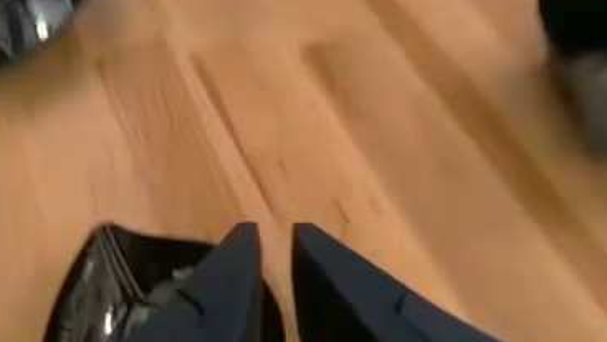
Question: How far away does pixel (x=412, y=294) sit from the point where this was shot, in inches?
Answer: I'd say 3.0 inches.

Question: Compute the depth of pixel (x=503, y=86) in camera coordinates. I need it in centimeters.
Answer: Roughly 25.0 centimeters from the viewpoint.

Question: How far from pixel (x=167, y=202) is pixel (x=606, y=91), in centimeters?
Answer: Somewhere around 18.1 centimeters.

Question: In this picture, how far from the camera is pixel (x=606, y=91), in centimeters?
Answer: Close to 22.7 centimeters.

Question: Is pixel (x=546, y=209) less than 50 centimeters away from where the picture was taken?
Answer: Yes.

